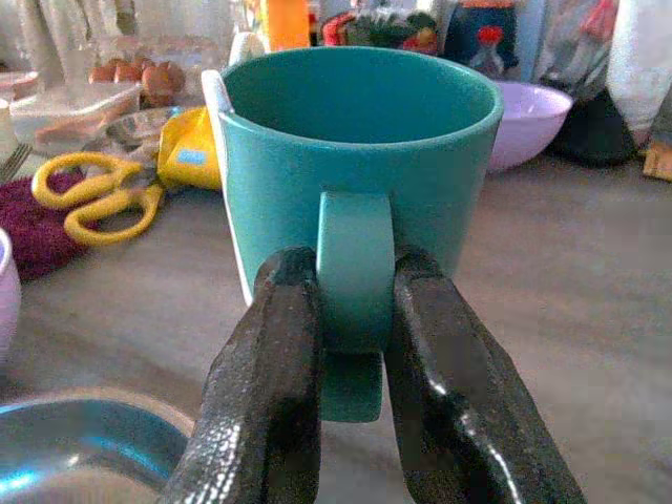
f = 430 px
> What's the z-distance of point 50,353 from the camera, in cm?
22.0 centimetres
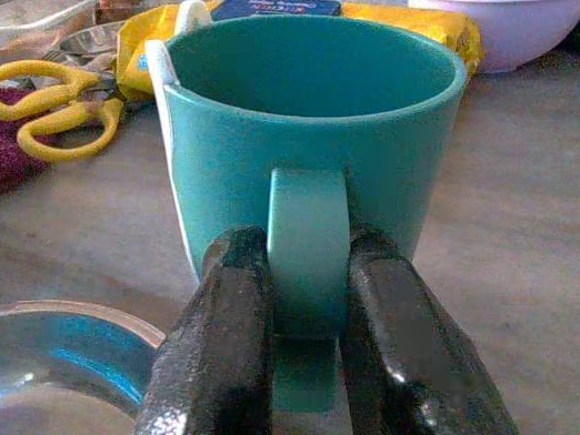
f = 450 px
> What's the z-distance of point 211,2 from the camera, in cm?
34.5 centimetres
